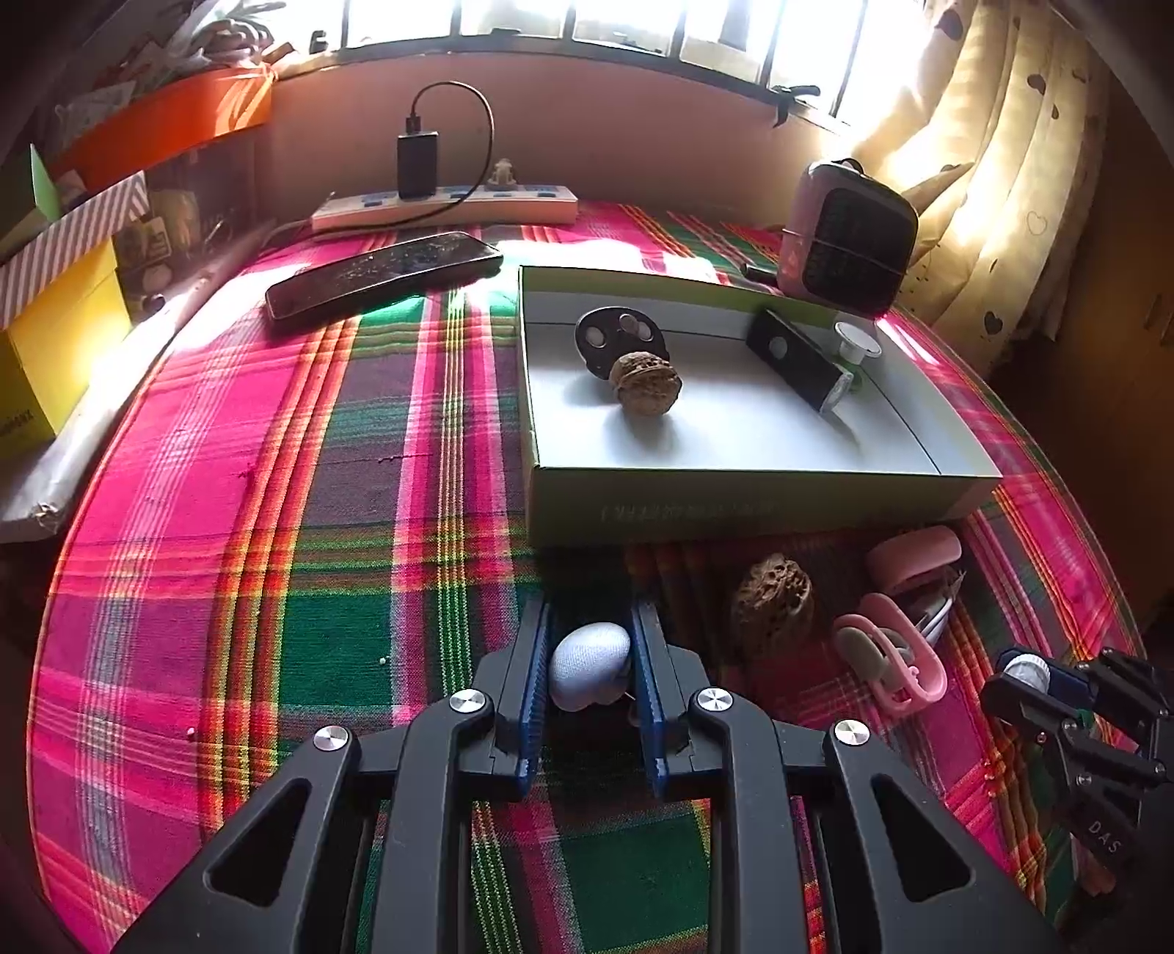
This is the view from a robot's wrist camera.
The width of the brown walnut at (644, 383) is 29 millimeters.
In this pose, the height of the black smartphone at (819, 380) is 29 millimeters.
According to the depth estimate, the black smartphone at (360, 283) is 232 millimeters from the camera.
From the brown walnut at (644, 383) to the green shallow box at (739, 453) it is 52 millimeters.
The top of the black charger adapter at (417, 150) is 93 millimeters above the table.
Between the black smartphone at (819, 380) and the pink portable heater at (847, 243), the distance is 174 millimeters.
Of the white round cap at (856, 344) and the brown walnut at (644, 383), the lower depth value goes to the brown walnut.
